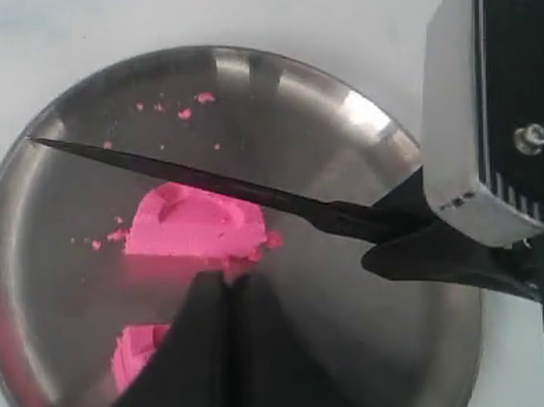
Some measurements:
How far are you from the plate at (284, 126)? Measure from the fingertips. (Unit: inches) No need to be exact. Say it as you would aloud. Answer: twelve inches
